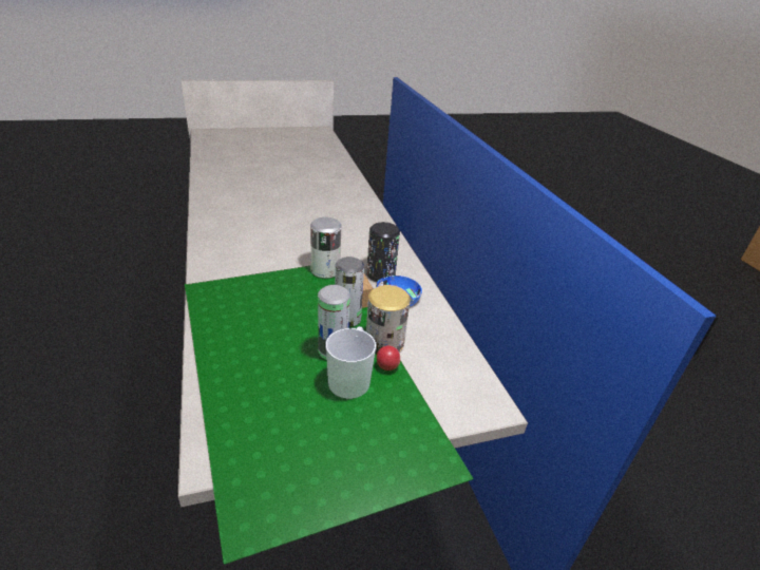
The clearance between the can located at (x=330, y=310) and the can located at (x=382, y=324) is 0.037 metres.
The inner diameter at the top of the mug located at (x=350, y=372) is 0.077 metres.
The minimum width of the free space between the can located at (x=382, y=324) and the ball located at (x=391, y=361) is 0.006 metres.
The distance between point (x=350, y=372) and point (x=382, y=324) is 0.121 metres.
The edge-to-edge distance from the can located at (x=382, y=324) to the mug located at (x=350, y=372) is 0.020 metres.
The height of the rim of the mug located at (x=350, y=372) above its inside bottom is 0.083 metres.
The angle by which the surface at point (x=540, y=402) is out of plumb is 0°.
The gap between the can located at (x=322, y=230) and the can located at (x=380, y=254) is 0.060 metres.
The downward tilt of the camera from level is 35°.
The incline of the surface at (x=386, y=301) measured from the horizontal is 1°.
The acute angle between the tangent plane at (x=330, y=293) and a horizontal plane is 1°.
